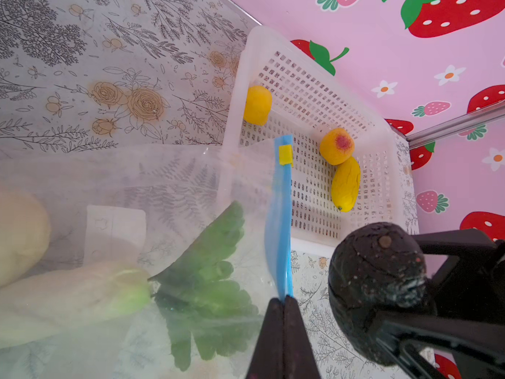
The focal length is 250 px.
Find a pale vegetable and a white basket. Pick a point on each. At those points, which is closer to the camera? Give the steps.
Pale vegetable: pixel (54, 302), depth ≈ 18.3 cm
White basket: pixel (314, 106), depth ≈ 44.7 cm
Comparison: 18.3 < 44.7
Closer: pale vegetable
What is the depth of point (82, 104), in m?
0.271
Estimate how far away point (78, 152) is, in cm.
25.9
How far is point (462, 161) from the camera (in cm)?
73.2
